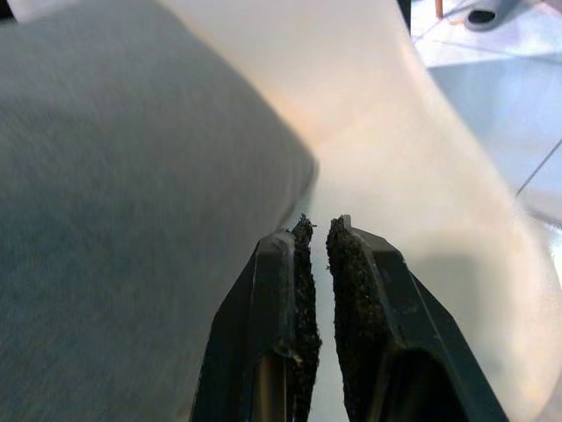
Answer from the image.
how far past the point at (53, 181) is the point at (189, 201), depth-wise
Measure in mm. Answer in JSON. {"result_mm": 48}
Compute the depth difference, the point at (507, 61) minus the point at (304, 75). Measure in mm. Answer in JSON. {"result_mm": 624}
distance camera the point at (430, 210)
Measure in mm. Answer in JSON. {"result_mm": 290}
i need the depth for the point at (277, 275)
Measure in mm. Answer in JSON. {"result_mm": 72}
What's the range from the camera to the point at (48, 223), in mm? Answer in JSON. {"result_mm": 179}
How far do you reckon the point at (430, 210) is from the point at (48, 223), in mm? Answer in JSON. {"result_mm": 264}
